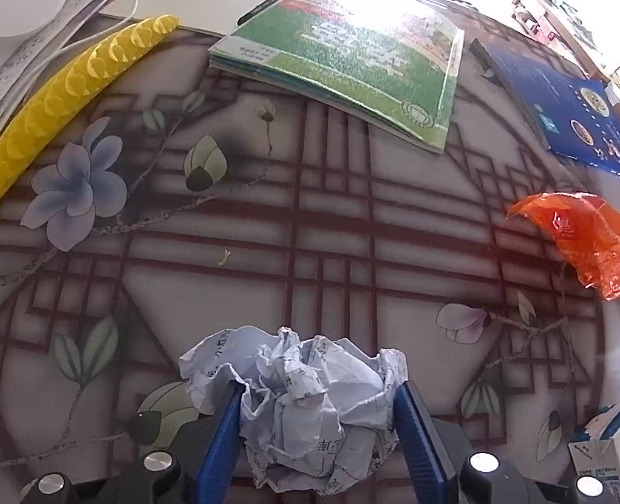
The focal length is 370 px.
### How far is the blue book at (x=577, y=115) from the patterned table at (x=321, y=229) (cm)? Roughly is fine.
Approx. 38 cm.

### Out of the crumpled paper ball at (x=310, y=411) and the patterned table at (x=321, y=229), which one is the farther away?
The patterned table.

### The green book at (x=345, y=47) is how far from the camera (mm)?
Approx. 272 mm.

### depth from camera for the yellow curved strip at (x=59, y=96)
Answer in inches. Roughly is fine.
Approx. 7 in.

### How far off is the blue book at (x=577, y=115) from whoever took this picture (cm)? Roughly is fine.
Approx. 35 cm.

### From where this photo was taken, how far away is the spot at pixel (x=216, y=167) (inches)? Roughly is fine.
Approx. 8 in.

